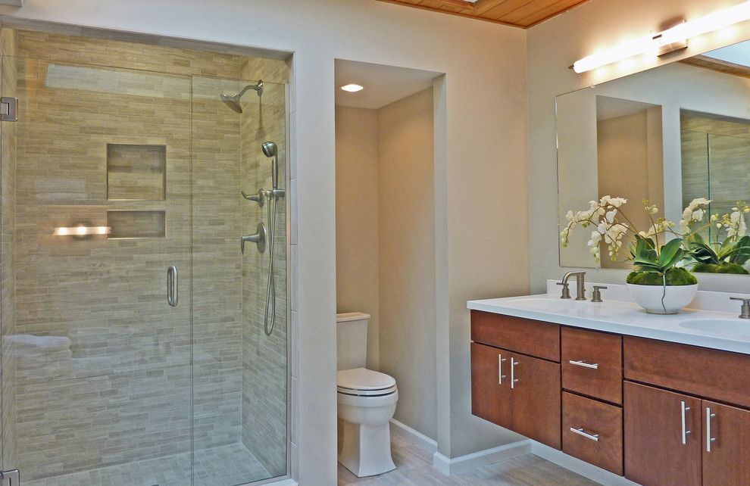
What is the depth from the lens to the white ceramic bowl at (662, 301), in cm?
229.3
